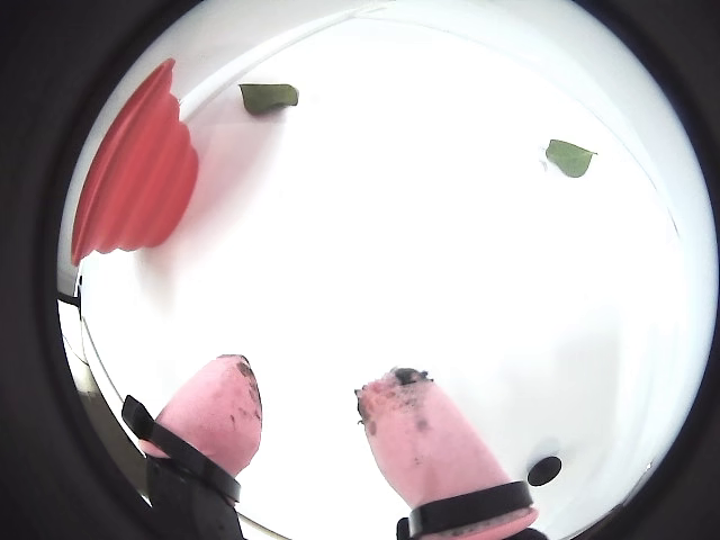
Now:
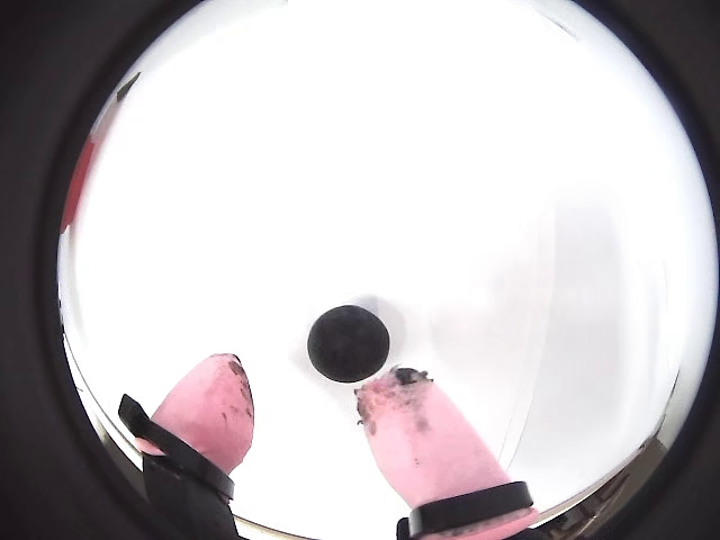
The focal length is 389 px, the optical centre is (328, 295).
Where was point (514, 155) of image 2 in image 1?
out of view
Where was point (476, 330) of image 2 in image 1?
out of view
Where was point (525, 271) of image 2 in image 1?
out of view
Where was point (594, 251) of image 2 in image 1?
out of view
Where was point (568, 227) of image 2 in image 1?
out of view
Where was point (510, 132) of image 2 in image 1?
out of view
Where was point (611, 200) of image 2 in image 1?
out of view
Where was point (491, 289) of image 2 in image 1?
out of view
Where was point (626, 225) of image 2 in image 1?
out of view
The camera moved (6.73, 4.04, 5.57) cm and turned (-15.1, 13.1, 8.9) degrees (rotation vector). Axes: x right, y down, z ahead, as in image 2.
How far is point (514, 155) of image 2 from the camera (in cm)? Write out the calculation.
In image 1: out of view, so can't triangulate
Estimated depth ≈ 12.9 cm
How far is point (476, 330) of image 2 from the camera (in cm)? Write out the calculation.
In image 1: out of view, so can't triangulate
Estimated depth ≈ 13.6 cm
